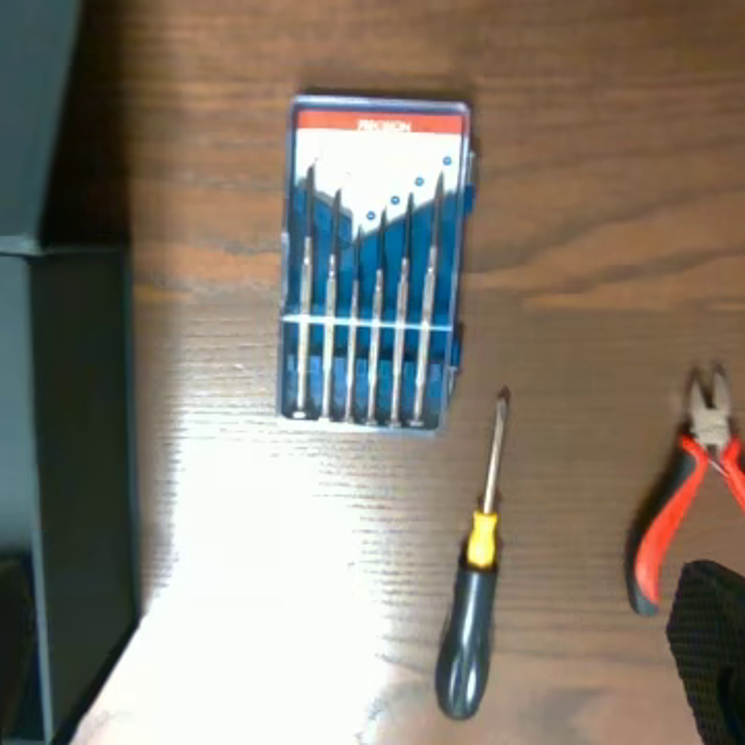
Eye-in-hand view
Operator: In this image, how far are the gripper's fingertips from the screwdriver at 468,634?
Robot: 221 millimeters.
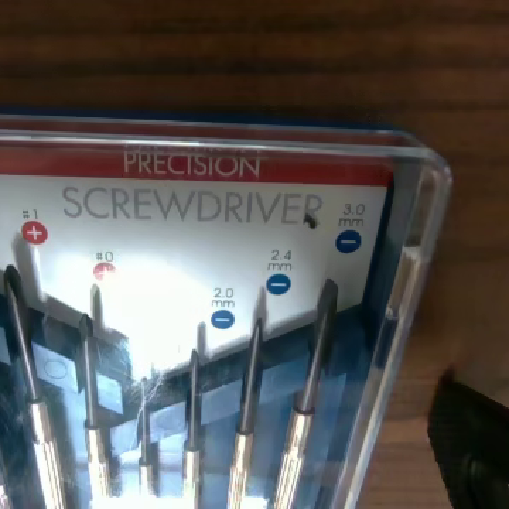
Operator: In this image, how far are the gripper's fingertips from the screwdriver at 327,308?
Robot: 36 millimeters.
